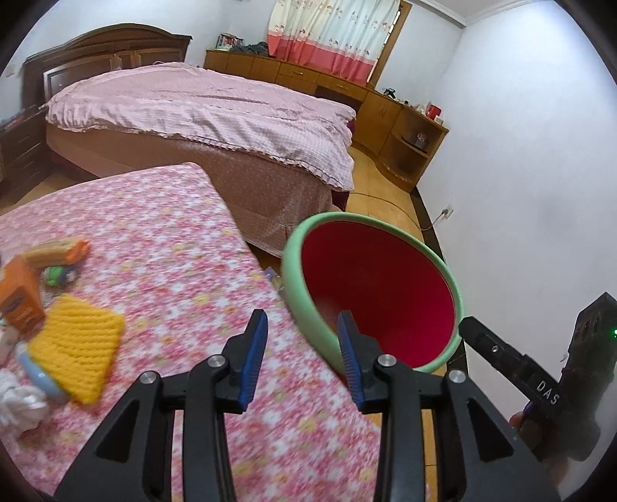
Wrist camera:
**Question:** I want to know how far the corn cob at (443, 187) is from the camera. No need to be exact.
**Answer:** I don't see any corn cob in this image.

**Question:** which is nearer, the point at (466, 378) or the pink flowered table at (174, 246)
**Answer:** The point at (466, 378)

